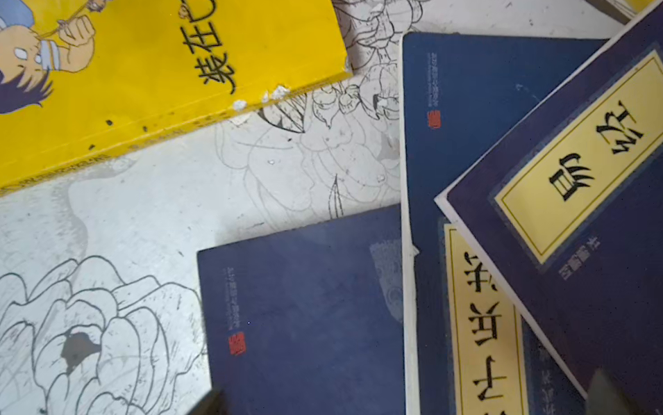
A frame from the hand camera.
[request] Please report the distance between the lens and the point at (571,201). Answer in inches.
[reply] Roughly 6.7 inches.
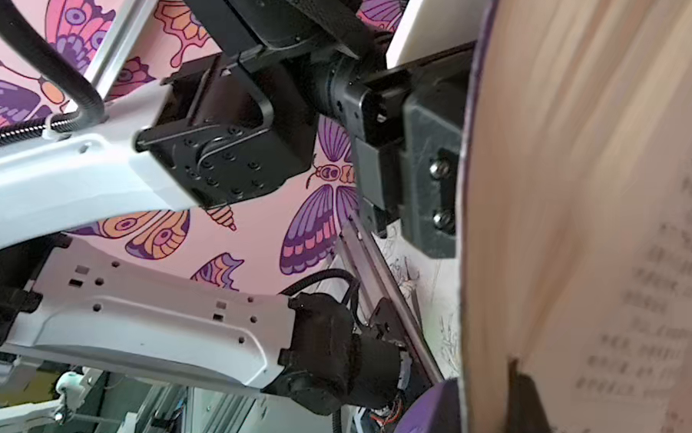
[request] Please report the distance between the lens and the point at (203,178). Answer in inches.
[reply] Roughly 11.7 inches.
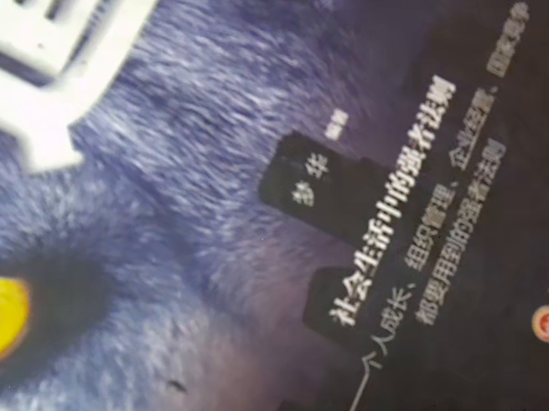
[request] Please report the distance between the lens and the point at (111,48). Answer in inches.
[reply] Roughly 4.6 inches.
